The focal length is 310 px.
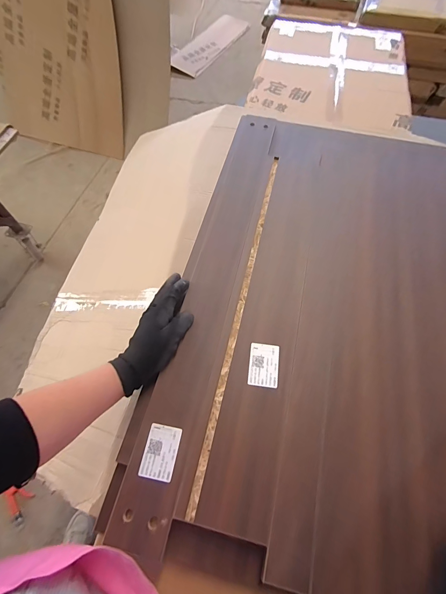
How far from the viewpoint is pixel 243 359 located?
430mm

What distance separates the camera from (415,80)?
1801 millimetres

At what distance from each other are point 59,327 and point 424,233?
74.0 cm

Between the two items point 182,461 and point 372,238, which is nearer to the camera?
point 182,461

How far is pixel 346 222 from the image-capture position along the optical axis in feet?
1.801

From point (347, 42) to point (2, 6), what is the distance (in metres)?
2.031

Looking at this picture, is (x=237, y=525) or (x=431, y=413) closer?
(x=237, y=525)

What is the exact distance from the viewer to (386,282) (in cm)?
49.3

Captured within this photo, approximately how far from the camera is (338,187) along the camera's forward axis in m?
0.579

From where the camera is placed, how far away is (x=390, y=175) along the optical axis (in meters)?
0.604

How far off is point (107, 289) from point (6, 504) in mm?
1093

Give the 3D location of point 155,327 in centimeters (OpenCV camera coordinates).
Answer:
(-9.2, 4.2, 41.5)

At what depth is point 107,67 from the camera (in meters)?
1.778

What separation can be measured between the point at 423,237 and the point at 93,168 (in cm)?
200.9

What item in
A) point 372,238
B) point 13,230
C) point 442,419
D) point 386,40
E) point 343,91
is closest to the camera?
point 442,419

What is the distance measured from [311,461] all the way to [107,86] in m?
2.213

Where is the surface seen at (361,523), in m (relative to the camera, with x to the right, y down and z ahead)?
(0.157, 0.256, 0.347)

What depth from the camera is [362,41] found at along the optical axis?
0.954 m

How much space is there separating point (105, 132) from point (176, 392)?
207.7cm

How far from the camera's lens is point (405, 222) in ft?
1.813

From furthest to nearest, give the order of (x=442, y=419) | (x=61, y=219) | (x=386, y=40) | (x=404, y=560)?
(x=61, y=219), (x=386, y=40), (x=442, y=419), (x=404, y=560)

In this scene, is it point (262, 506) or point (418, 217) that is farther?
point (418, 217)

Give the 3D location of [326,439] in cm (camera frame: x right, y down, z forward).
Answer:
(13.1, 18.0, 38.7)
